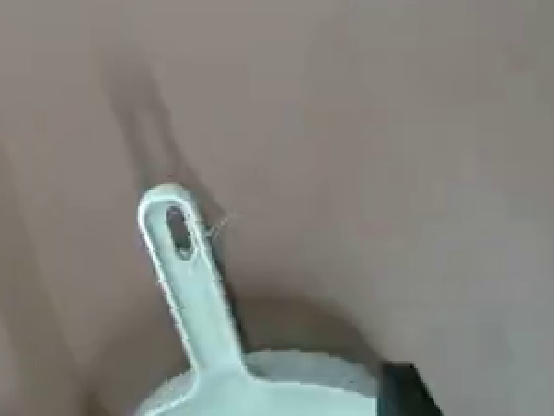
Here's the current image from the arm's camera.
how far apart pixel <256, 164> and pixel <264, 389>
Report lengths in millimetres. Digits only. -> 139
Pixel <37, 124> from pixel <199, 227>, distance, in millimetres? Digits only. -> 124
Looking at this photo, what's the depth of pixel <37, 124>, in millimetres? Digits only. -> 439
